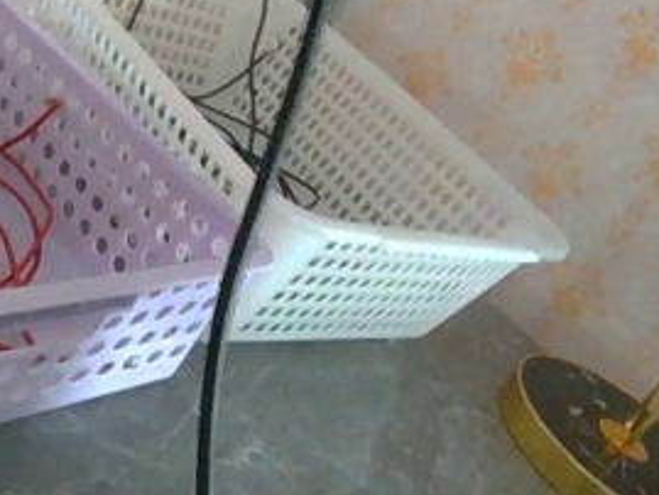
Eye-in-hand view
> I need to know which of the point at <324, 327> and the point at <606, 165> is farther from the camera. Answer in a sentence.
Ranking the point at <324, 327> and the point at <606, 165> by depth, the farther comes out as the point at <606, 165>.
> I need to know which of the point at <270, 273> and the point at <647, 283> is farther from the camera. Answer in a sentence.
Ranking the point at <270, 273> and the point at <647, 283> by depth, the farther comes out as the point at <647, 283>.
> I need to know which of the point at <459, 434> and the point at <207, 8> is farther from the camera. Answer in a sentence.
Ranking the point at <459, 434> and the point at <207, 8> by depth, the farther comes out as the point at <207, 8>.
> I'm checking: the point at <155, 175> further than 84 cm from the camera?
No.
